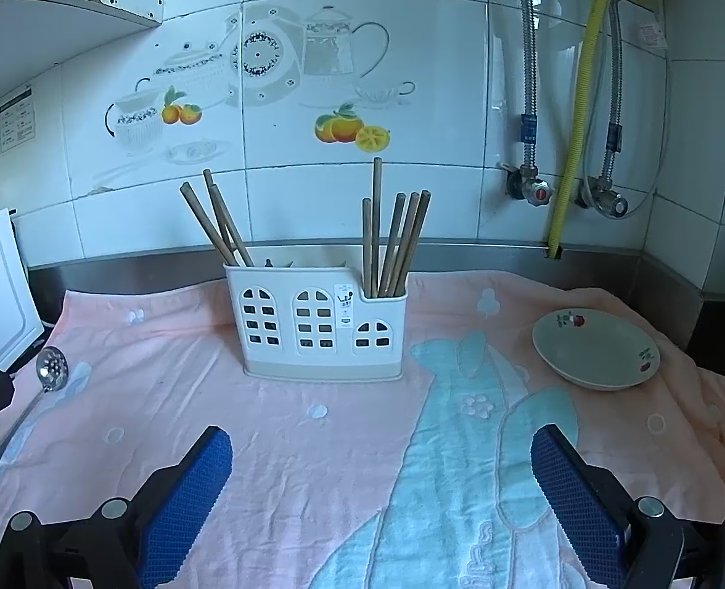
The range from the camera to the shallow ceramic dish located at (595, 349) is 0.45 metres.
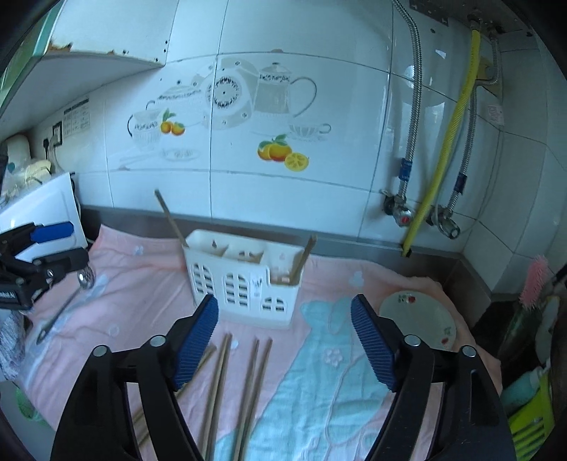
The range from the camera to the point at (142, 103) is 0.34 metres.
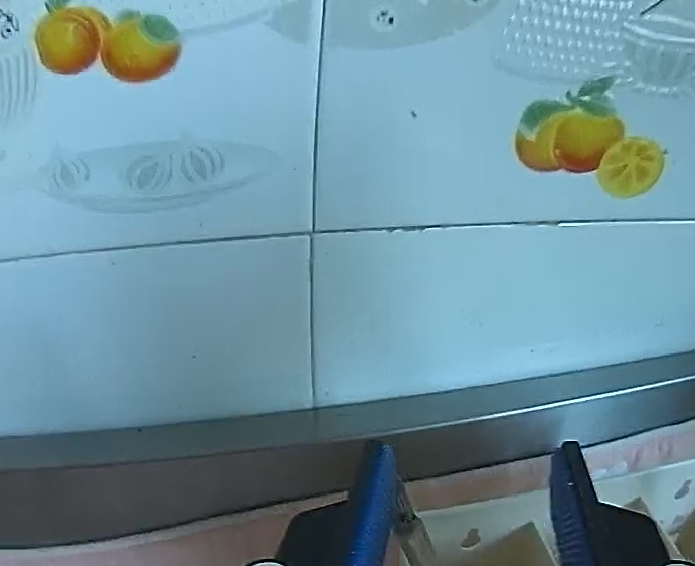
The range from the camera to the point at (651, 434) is 0.39 metres.
